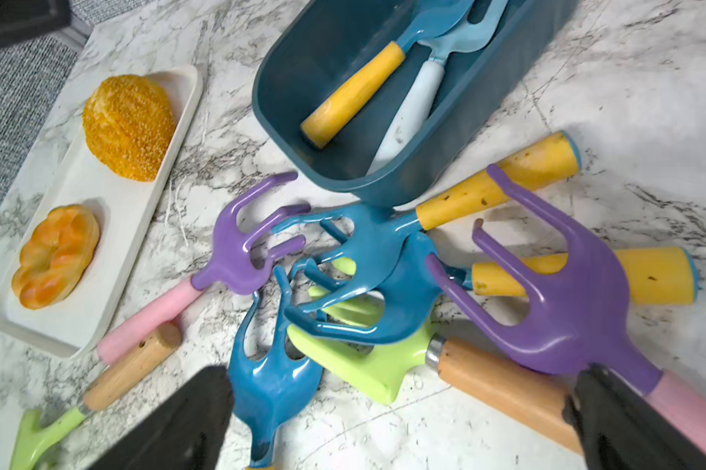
### Suppose the gripper picks items starting from the bottom of the frame and working up. Which of the round bun at (127, 124) or the purple rake at (566, 296) does it pick second?
the round bun

### For someone facing the lens head-on, which arm, right or left, would have to reach across their body to touch the purple rake at (566, 296)?
right

### If the arm must approach the round bun at (127, 124) from the side without crossing over the purple rake at (566, 296) in the image, should it come from the left or right?
left

